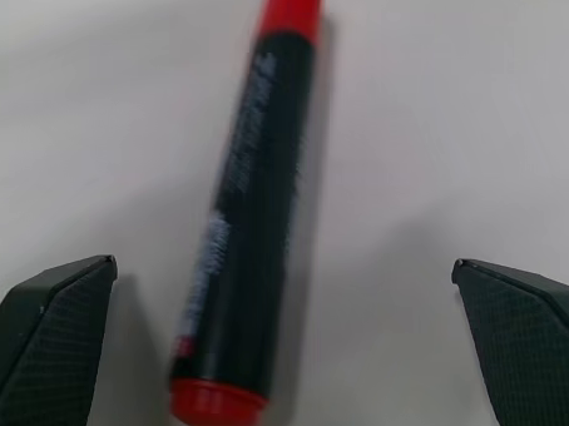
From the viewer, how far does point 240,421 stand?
0.262ft

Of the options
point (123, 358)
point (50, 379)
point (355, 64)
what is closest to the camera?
point (50, 379)

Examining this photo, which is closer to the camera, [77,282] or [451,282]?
[77,282]

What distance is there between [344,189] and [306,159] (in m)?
0.012

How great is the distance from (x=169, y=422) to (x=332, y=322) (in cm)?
3.7

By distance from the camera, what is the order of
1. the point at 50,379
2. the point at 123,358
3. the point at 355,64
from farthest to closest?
1. the point at 355,64
2. the point at 123,358
3. the point at 50,379

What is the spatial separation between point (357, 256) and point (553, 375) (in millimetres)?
45

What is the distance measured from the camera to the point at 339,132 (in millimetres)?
125

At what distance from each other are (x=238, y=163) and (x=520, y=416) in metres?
0.066

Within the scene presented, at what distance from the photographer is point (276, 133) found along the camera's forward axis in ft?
0.340

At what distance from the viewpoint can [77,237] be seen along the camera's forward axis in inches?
3.95

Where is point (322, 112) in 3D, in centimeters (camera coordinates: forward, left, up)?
(12.7, -0.9, 2.5)

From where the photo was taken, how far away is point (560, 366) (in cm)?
7.0

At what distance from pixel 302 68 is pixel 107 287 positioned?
0.212 feet

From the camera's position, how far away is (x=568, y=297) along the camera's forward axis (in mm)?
75

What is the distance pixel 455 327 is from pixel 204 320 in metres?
0.050

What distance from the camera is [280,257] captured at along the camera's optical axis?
9.3cm

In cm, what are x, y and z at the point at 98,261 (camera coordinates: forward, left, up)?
(8.7, 3.3, -0.9)

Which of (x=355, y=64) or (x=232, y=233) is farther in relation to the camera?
(x=355, y=64)

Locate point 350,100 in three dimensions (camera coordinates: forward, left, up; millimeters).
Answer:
(130, -17, 29)

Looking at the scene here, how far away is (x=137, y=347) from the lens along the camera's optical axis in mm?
94

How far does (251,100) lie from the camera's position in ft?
0.353
